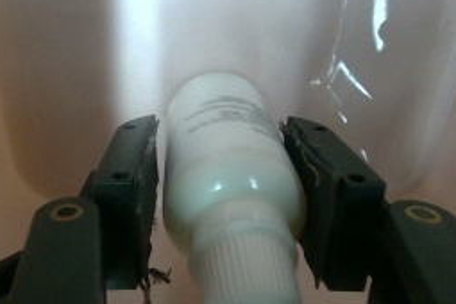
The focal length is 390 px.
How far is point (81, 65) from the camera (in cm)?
11.9
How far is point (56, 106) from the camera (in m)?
0.125
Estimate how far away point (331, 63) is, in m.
0.117
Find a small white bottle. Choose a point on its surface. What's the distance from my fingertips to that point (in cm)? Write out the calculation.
Where the fingertips would meet: at (212, 154), depth ≈ 11.2 cm
Small white bottle: at (235, 186), depth ≈ 7.4 cm
Forward = object depth - fingertip depth = 7.4 - 11.2 = -3.8 cm
Right of the fingertips ≈ 0.1 cm
Down from the fingertips ≈ 0.4 cm
Distance = sqrt(forward^2 + right^2 + down^2) = sqrt((-3.8)^2 + 0.1^2 + 0.4^2) = 3.8 cm
